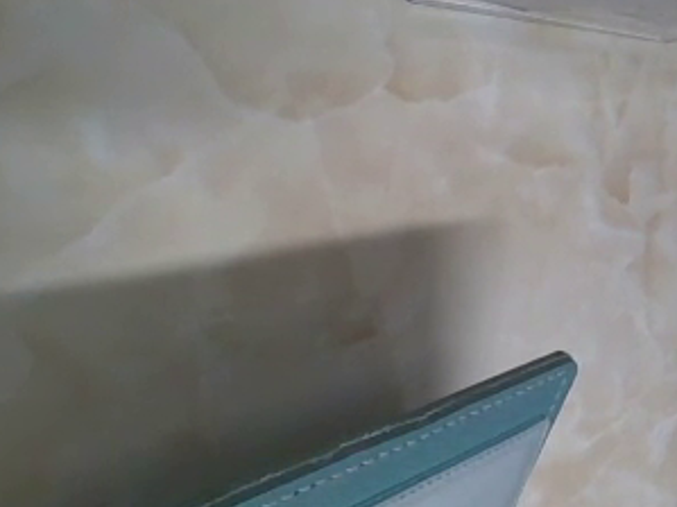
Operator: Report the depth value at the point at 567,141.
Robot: 19.5 centimeters
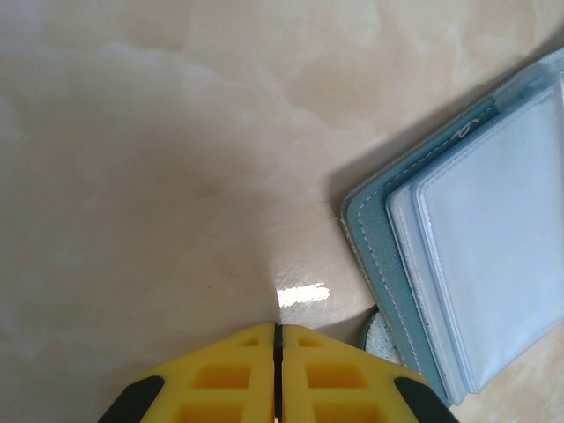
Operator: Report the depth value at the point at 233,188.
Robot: 7.8 centimeters
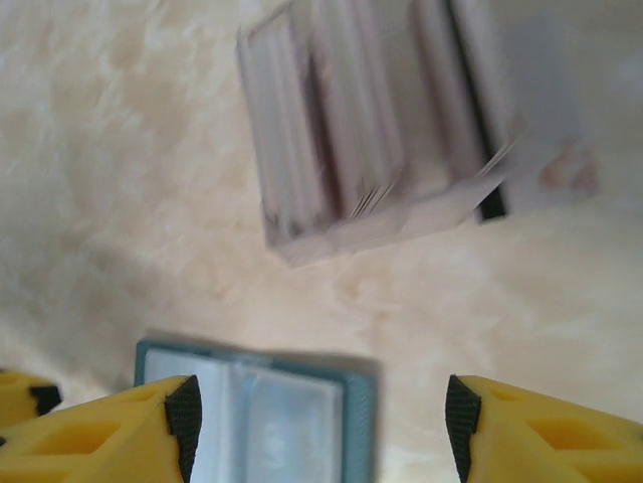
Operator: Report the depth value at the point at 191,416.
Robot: 8.8 centimeters
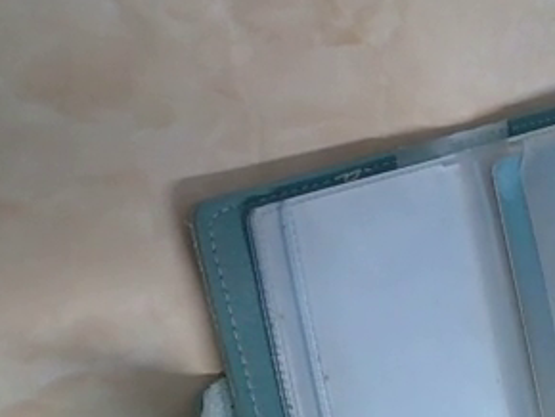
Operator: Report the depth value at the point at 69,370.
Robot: 15.7 centimeters
